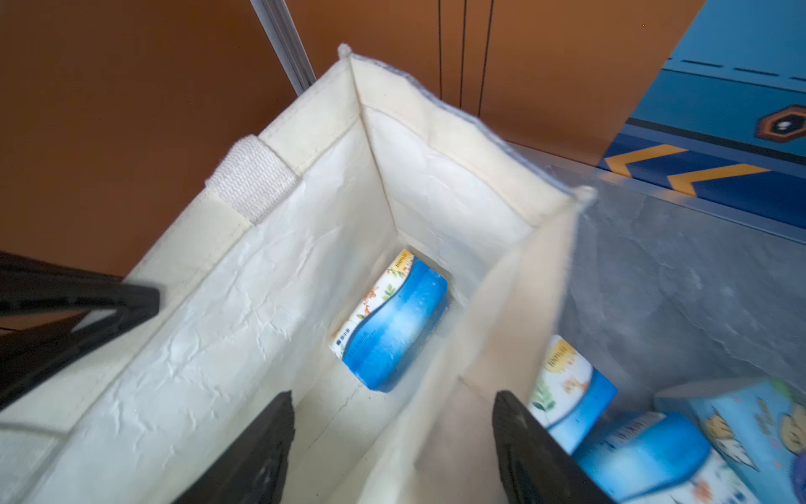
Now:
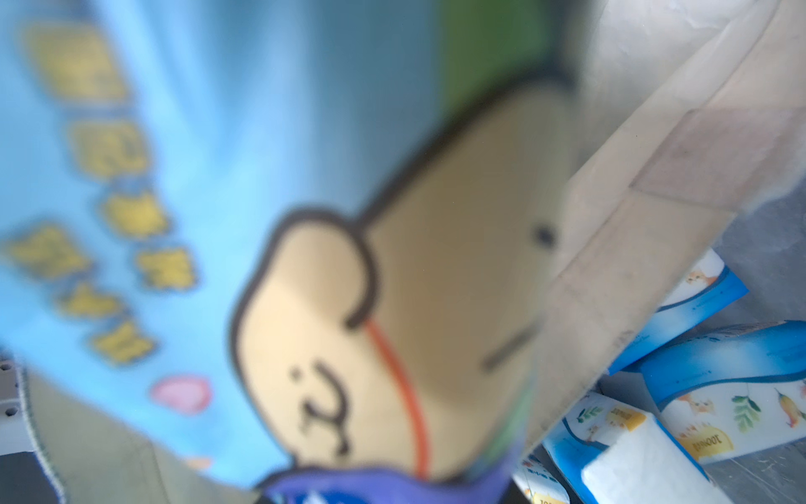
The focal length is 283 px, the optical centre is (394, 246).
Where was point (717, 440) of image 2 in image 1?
out of view
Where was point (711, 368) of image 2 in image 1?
[609, 488]
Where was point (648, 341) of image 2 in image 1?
hidden
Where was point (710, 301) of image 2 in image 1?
[588, 409]
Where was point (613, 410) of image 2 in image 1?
out of view
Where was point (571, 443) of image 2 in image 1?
out of view
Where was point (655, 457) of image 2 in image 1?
out of view
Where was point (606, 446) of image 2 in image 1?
out of view
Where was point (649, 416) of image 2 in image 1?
out of view
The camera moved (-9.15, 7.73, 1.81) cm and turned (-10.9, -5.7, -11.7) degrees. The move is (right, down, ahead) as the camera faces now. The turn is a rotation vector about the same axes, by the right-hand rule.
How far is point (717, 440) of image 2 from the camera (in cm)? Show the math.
In image 1: out of view, so can't triangulate
Estimated depth ≈ 20.7 cm
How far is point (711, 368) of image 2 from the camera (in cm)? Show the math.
In image 1: (609, 488)
Lens distortion: small, but non-square pixels can throw off triangulation
Estimated depth ≈ 22.0 cm
